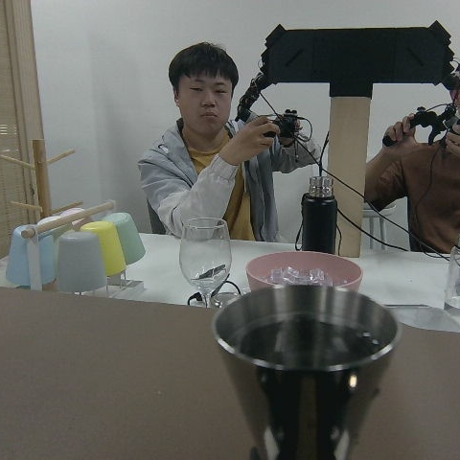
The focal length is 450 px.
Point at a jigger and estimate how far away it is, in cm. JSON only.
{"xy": [310, 374], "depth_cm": 16.8}
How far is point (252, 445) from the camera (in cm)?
33.3
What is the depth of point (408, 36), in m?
0.988
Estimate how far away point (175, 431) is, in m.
0.347
